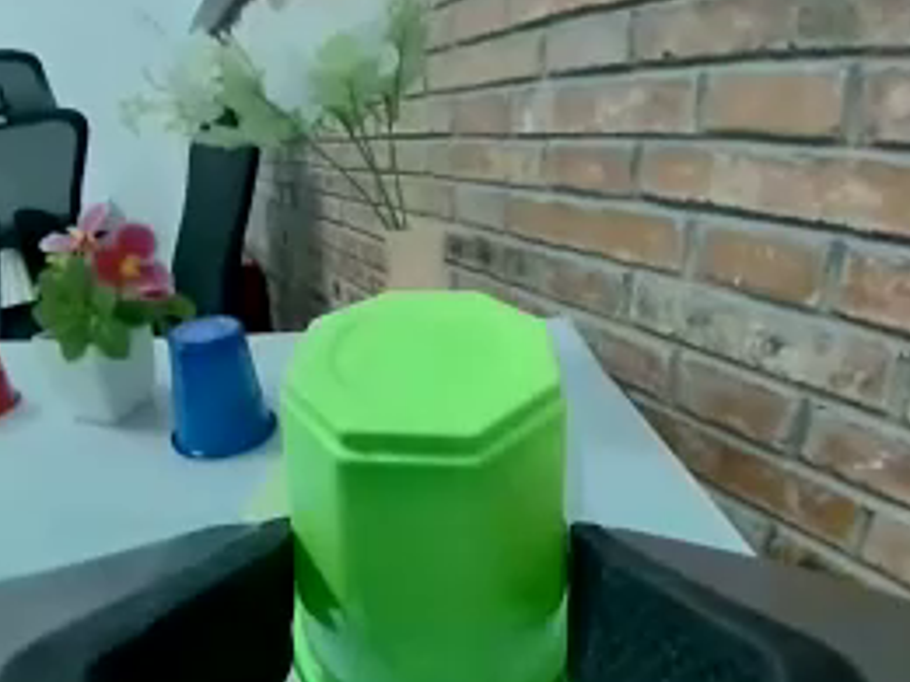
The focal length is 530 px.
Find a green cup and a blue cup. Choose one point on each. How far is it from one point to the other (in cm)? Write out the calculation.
Green cup: pixel (421, 407), depth ≈ 7.7 cm
Blue cup: pixel (218, 414), depth ≈ 31.2 cm
Gap across the image ≈ 14.9 cm
Depth gap = 31.2 - 7.7 = 23.5 cm
Total distance = sqrt(gap across the image^2 + depth gap^2) = sqrt(14.9^2 + 23.5^2) = 27.8 cm
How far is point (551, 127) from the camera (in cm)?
53.6
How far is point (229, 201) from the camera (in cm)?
116.4
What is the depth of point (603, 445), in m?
0.309
